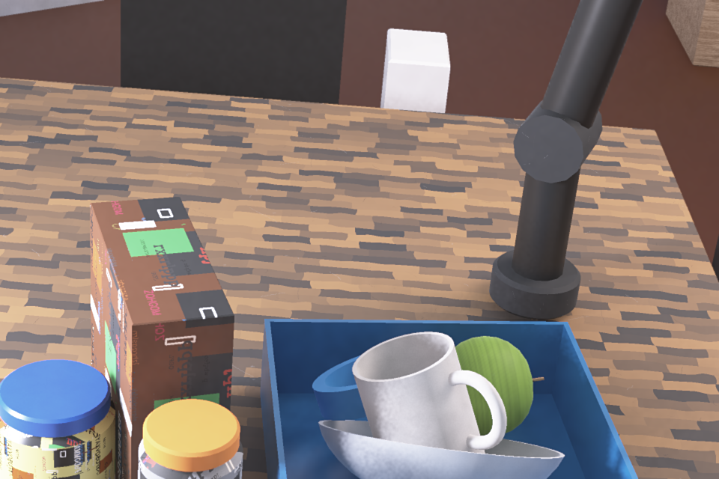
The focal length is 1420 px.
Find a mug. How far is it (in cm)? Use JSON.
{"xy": [425, 394], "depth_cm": 101.0}
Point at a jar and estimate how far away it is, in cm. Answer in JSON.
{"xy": [57, 423], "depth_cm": 95.2}
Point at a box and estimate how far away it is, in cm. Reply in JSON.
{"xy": [155, 316], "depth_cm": 93.1}
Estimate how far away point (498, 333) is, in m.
1.21
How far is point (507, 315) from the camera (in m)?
1.37
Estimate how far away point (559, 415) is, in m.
1.22
